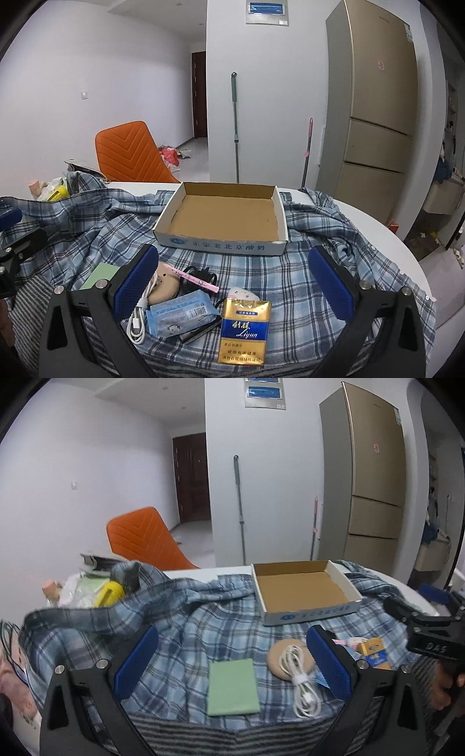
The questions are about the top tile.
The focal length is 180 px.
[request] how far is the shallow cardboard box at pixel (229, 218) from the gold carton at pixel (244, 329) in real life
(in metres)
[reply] approx. 0.251 metres
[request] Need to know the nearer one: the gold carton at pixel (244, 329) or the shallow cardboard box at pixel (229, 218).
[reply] the gold carton
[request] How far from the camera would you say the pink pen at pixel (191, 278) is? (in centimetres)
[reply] approx. 22.7 centimetres
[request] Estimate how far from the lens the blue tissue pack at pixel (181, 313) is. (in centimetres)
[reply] approx. 16.7 centimetres
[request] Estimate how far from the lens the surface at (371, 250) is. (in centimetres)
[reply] approx. 27.1 centimetres
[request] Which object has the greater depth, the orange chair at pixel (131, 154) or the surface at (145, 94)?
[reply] the surface at (145, 94)
